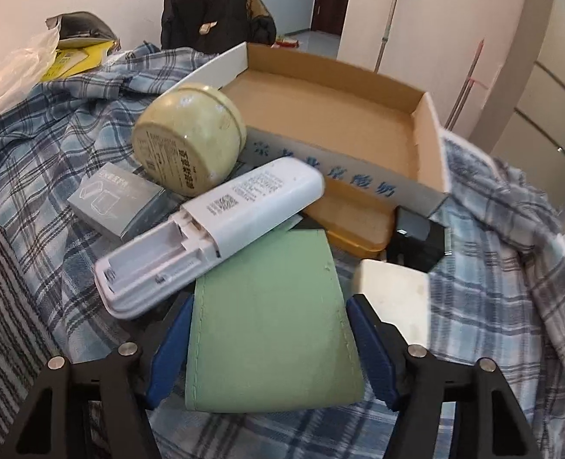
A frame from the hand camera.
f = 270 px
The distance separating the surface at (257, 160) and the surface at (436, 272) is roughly 16.2 cm.
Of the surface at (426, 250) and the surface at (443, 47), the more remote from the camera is the surface at (443, 47).
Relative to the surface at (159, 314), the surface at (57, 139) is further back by 8.7 cm.
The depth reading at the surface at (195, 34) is 108.8 cm.
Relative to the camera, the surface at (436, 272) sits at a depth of 17.1 cm.
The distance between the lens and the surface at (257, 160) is 20.5 cm.
